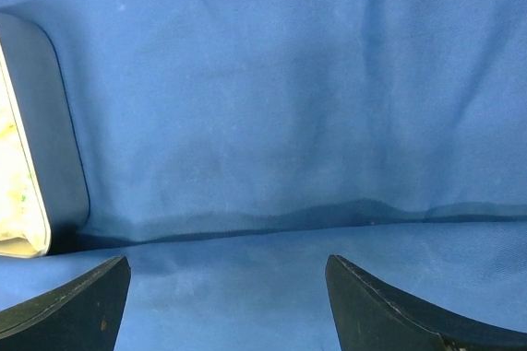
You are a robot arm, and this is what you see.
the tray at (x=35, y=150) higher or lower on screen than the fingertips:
Higher
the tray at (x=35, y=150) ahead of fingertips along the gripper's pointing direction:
84mm
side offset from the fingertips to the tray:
Left 112mm
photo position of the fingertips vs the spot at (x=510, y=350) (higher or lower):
Higher
